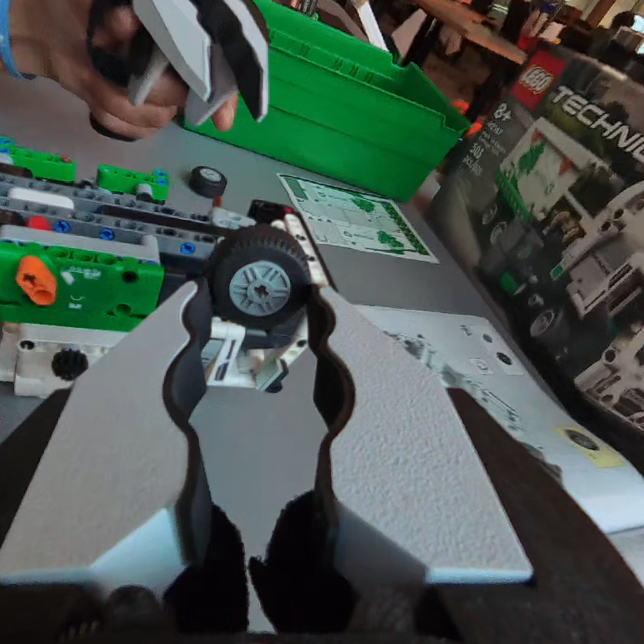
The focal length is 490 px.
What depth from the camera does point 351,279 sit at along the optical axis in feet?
1.336

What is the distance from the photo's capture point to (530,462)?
8.2cm

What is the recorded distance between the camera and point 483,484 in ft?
0.254

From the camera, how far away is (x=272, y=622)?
0.602 feet

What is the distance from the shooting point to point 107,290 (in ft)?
0.560

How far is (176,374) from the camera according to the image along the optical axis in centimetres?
9.5

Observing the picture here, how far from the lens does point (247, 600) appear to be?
186 mm

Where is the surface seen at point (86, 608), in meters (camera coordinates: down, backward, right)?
(0.037, -0.058, -0.030)

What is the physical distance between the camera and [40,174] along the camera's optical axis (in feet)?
0.643

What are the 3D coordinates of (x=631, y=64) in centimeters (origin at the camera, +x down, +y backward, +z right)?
(-169.6, -359.4, 201.6)

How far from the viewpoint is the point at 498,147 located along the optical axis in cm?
49.3
